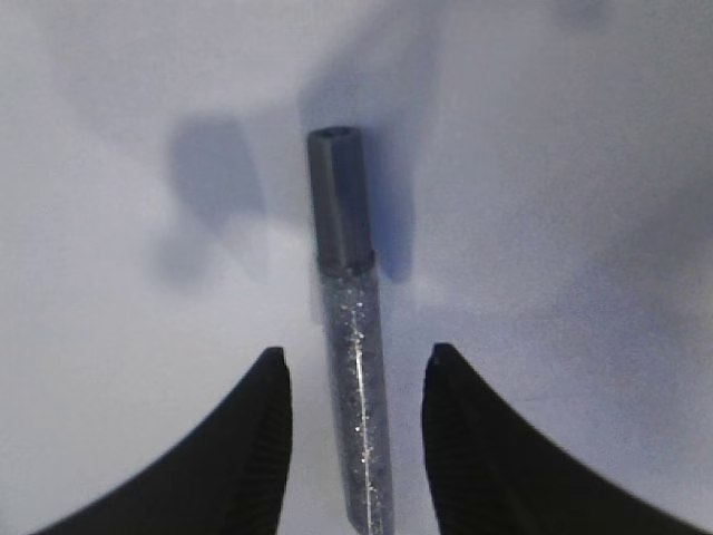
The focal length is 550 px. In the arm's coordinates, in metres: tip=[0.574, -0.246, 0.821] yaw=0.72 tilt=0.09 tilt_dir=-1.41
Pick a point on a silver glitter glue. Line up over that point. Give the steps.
Silver glitter glue: at (347, 280)
Spot straight below the gripper: (355, 324)
Error right in the picture: about -0.001 m
Error up in the picture: about 0.012 m
Picture right, in the arm's axes = (cos(yaw), sin(yaw)) = (cos(0.72), sin(0.72)) = (0.752, 0.659)
Picture up, in the arm's axes = (-sin(yaw), cos(yaw)) = (-0.659, 0.752)
Move = error right * picture right + error up * picture up = -0.001 * (0.752, 0.659) + 0.012 * (-0.659, 0.752) = (-0.009, 0.008) m
Target = tip + move = (0.574, -0.246) + (-0.009, 0.008) = (0.565, -0.238) m
Length of the move = sqrt((-0.009)^2 + 0.008^2) = 0.012 m
Lined up already (within 0.02 m)? 0.012 < 0.02, so yes
